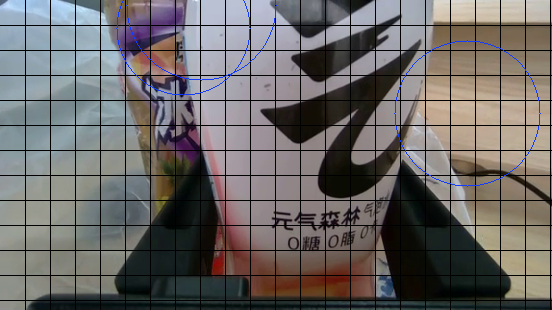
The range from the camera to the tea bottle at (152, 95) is one hundred twenty-five millimetres.
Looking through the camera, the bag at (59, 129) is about one hundred ninety millimetres away.
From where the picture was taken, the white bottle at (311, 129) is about sixty-five millimetres away.
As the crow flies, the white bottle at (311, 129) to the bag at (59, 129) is two hundred millimetres.
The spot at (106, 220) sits two hundred thirteen millimetres from the camera.
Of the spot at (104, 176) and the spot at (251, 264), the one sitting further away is the spot at (104, 176).
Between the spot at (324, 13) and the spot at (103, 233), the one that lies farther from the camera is the spot at (103, 233).
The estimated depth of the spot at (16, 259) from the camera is one hundred seventy-two millimetres.
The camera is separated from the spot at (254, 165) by seventy millimetres.
